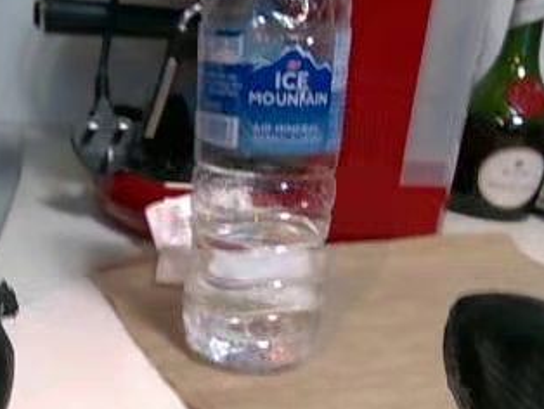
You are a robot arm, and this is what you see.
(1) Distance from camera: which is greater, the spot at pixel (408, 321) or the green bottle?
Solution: The green bottle.
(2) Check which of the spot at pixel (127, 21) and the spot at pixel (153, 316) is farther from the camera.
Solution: The spot at pixel (127, 21).
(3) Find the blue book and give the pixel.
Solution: Can't see any blue book.
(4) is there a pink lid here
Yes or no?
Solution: No.
